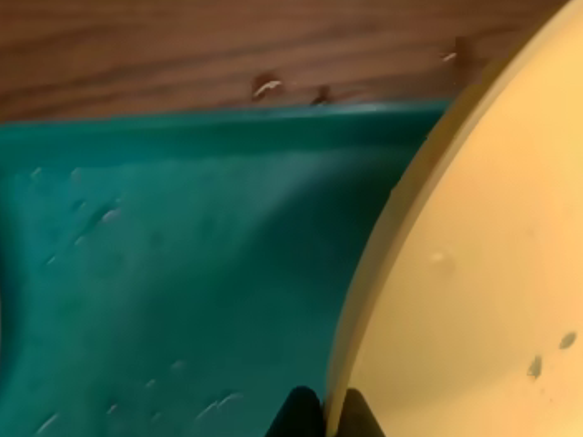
camera depth of the surface at (189, 436) - 21.7 cm
the surface at (60, 24) ↔ the surface at (189, 436) distance - 17.3 cm
point-to-point distance the surface at (293, 259)–the surface at (245, 166) - 4.3 cm
lens-to-surface at (60, 52) distance - 22.0 cm
measured depth of the surface at (38, 169) - 21.4 cm
lens-to-surface at (245, 166) distance - 22.4 cm
